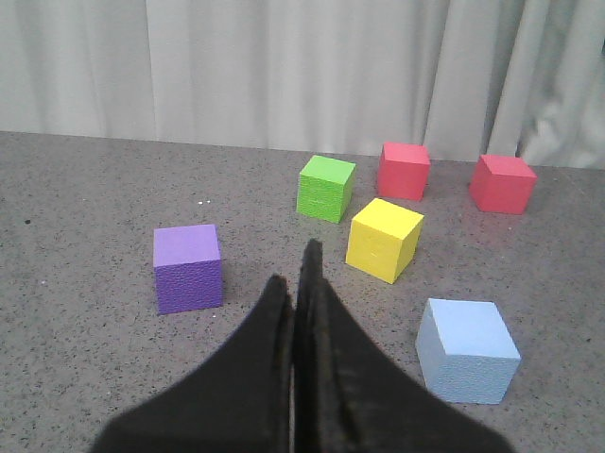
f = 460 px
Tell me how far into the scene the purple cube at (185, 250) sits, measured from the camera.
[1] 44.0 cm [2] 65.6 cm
1
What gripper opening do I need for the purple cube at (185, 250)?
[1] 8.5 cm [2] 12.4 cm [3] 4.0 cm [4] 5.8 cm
4
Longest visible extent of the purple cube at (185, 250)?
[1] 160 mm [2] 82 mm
2
